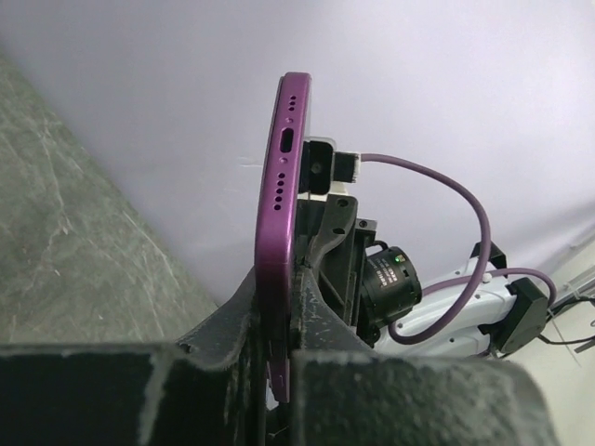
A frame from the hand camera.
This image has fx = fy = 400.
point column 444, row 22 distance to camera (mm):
681
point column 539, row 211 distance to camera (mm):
787
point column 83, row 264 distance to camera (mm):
479
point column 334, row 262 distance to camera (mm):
258
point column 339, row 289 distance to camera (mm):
251
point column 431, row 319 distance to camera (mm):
398
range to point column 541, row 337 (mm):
757
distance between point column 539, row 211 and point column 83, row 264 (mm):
802
